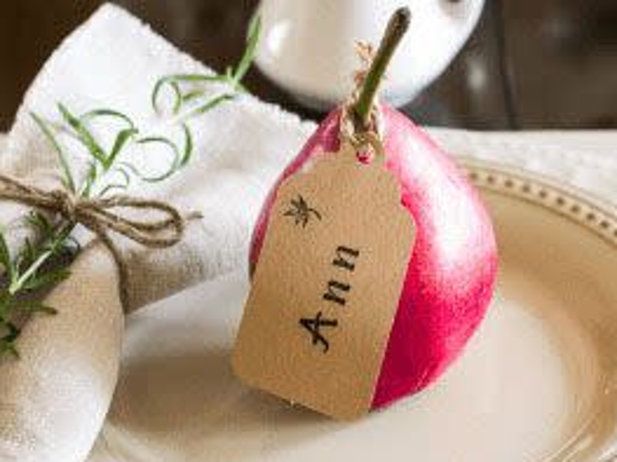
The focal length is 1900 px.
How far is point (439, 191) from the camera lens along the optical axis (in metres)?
0.75

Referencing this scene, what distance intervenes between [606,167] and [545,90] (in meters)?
0.19

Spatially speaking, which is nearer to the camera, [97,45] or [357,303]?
[357,303]

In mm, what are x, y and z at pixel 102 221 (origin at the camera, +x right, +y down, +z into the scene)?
(-85, -4, 785)

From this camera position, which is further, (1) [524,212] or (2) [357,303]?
(1) [524,212]

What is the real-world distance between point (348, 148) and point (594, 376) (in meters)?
0.15

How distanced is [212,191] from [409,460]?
0.55 feet

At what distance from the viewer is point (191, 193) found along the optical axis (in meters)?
0.84

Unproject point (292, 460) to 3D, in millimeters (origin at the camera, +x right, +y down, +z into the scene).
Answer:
(-6, 90, 744)

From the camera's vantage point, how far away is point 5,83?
1.13 metres

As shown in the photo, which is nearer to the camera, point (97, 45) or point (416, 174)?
point (416, 174)

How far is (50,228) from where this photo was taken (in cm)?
79

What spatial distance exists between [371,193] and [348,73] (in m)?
0.34

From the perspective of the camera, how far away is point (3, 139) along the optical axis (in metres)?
1.05

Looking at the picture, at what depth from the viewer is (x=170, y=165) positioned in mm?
854

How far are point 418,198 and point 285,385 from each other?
94 millimetres

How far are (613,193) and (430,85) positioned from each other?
0.81 ft

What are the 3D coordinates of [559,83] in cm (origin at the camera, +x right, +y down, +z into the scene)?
(15, -9, 111)

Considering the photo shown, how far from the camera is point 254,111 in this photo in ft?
2.92

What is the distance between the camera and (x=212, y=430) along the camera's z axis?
764mm

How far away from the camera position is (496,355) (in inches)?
31.9
